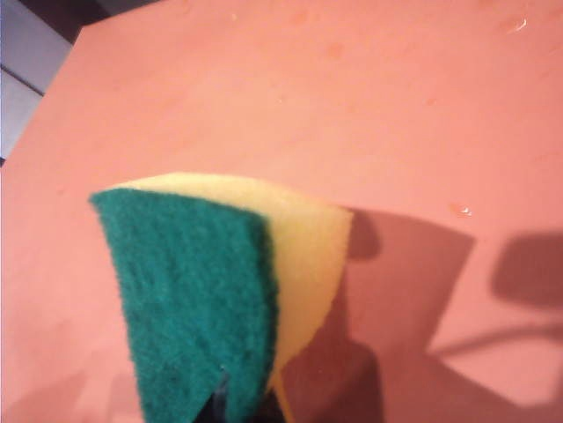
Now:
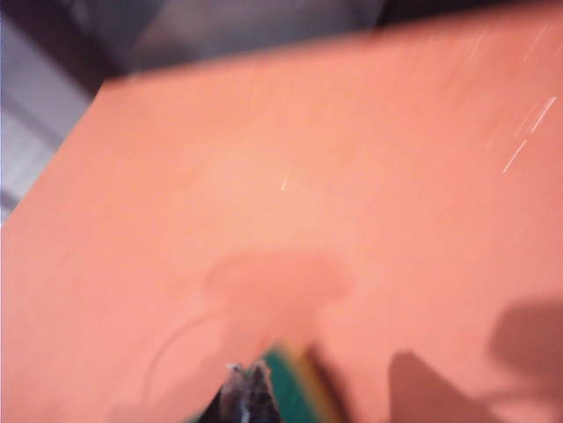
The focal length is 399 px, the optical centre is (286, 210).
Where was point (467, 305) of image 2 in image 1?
[456, 181]
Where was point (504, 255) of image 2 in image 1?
[495, 125]
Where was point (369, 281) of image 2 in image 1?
[355, 174]
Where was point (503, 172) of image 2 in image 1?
[494, 41]
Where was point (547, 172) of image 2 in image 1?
[540, 34]
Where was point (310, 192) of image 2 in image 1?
[292, 95]
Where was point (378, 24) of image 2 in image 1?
out of view
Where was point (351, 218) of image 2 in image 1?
[335, 115]
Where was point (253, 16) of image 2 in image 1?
out of view
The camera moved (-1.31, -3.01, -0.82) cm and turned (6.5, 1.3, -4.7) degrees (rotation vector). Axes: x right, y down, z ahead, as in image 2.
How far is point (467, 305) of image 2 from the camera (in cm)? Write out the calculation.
Same point in image 1: (456, 181)
Lens distortion: small
Without the rotation = (456, 181) rotated by (-6.5, -1.3, 4.7) degrees = (445, 240)
Disparity in y = 240 - 305 = -65 px
Pixels from centre = 240 - 210 = 30 px
Depth = (focal length * move down - pixels from centre * move ahead) / disparity = (399 * (-3.01) - 30 * (-0.82)) / (-65) = (-1200.99 - (-24.6)) / (-65) = -1176.39 / (-65) = 18.1 cm
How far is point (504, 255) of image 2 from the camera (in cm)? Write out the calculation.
Same point in image 1: (495, 125)
Lens distortion: small
Without the rotation = (495, 125) rotated by (-6.5, -1.3, 4.7) degrees = (485, 189)
Disparity in y = 189 - 255 = -66 px
Pixels from centre = 189 - 210 = -21 px
Depth = (focal length * move down - pixels from centre * move ahead) / disparity = (399 * (-3.01) - (-21) * (-0.82)) / (-66) = (-1200.99 - 17.22) / (-66) = -1218.21 / (-66) = 18.5 cm
